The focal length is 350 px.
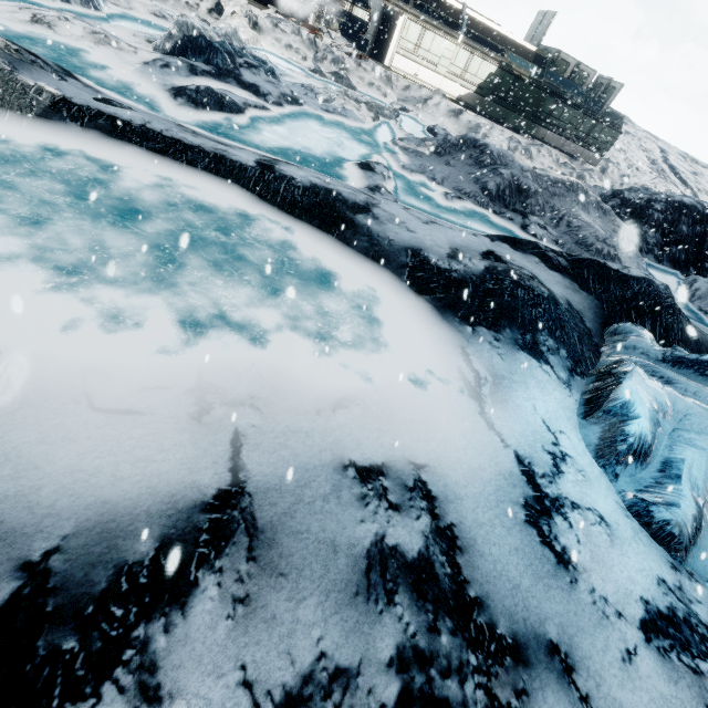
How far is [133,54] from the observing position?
10.2 m

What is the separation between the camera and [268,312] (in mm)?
5301

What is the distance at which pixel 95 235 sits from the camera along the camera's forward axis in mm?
5176

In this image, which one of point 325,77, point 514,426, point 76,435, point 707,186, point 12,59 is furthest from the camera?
point 707,186

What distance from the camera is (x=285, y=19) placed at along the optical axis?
2125 cm

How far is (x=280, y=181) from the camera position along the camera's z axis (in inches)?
289

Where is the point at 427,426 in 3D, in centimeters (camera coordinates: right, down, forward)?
(97, 96, 468)

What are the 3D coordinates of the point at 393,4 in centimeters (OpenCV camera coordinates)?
(245, -2174, 2205)

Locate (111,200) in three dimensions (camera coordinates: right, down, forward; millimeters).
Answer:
(-3982, -2512, 5805)

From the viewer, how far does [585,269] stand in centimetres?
935

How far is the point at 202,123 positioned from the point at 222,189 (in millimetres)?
3672

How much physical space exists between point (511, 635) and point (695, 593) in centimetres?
272

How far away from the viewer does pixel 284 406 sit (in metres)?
4.08

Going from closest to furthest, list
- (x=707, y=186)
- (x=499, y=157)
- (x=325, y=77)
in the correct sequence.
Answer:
(x=499, y=157) < (x=325, y=77) < (x=707, y=186)

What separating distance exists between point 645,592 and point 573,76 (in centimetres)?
3434

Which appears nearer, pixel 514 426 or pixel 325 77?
pixel 514 426

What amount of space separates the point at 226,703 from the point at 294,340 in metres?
3.73

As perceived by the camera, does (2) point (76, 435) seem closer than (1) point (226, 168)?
Yes

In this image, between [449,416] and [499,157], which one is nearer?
[449,416]

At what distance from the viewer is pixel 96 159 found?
6.25 metres

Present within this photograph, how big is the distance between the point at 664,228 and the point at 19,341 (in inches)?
984

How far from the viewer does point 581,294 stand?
28.6 ft

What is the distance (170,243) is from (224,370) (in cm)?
279
